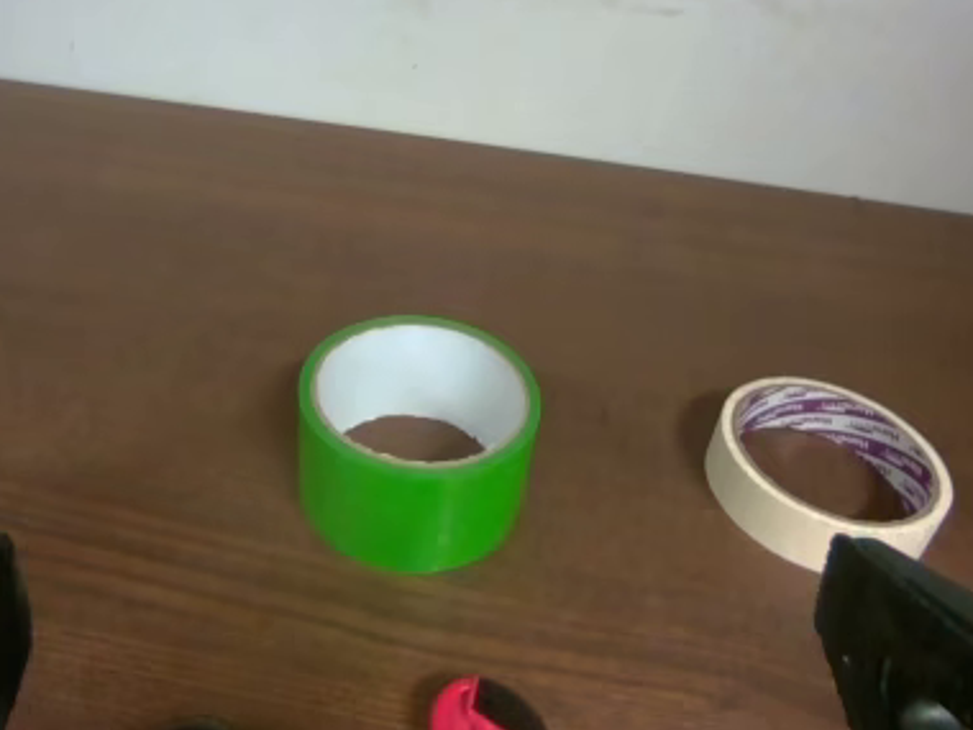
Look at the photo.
> Which way is the green tape roll at (418, 516) from the fingertips, left or right, and how far? Roughly is fine.
left: 5 millimetres
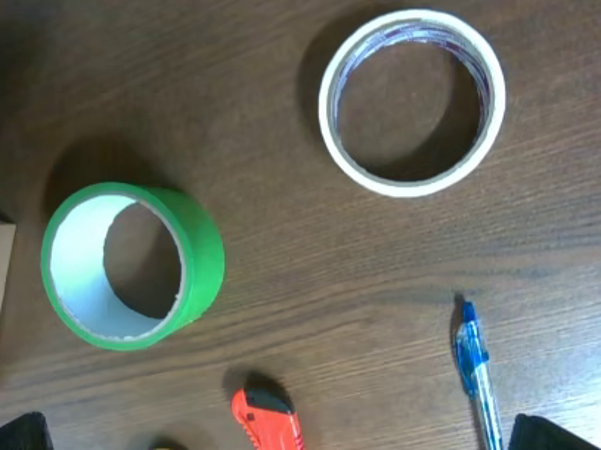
> Which way is the white tape roll at (428, 27) from the fingertips, left or right, and how far? Roughly is fine.
right: 70 millimetres
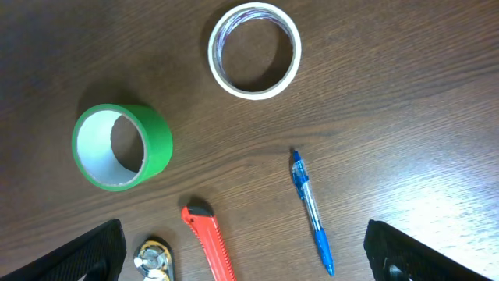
> Which way is the green tape roll at (101, 168) from the fingertips, left or right, and how far? Roughly is fine.
left: 163 millimetres
